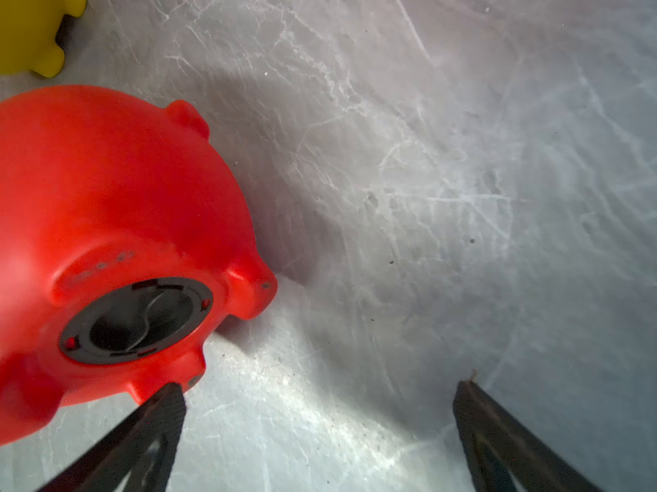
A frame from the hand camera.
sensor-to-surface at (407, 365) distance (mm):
125
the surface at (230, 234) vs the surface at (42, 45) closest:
surface at (230, 234)
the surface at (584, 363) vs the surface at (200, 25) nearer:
surface at (584, 363)
